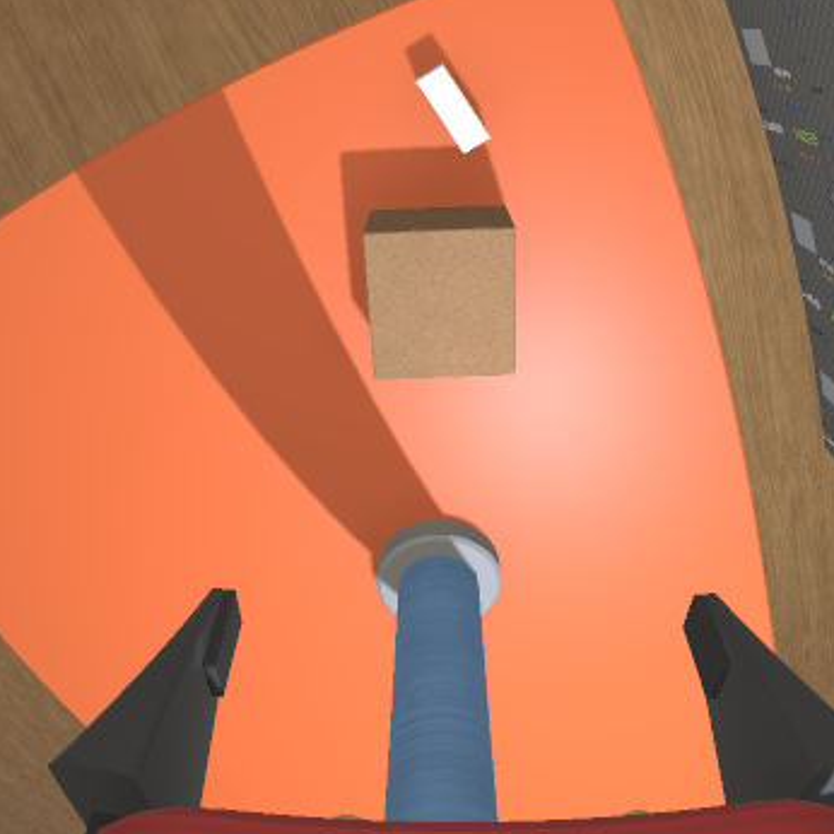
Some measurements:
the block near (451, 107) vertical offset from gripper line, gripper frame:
0.05 m up.
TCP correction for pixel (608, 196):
0.10 m right, 0.00 m up.
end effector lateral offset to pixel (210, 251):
0.14 m left.
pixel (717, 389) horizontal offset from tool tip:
0.19 m right.
